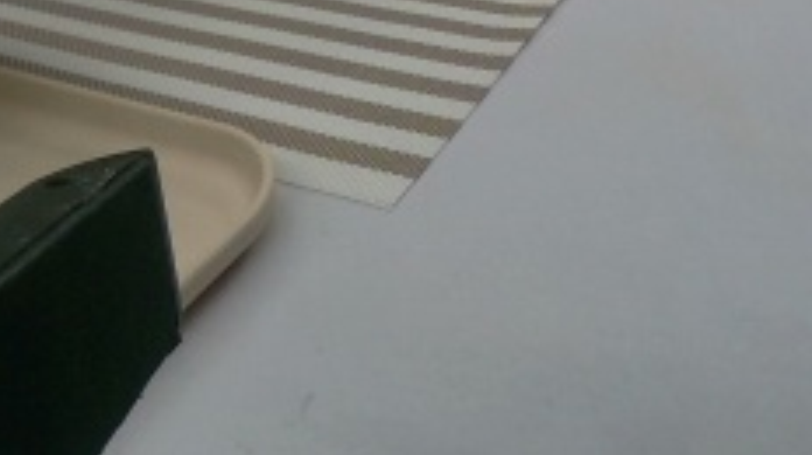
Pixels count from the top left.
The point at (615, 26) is 0 millimeters above the tabletop.
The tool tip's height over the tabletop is 61 millimeters.
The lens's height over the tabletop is 135 millimeters.
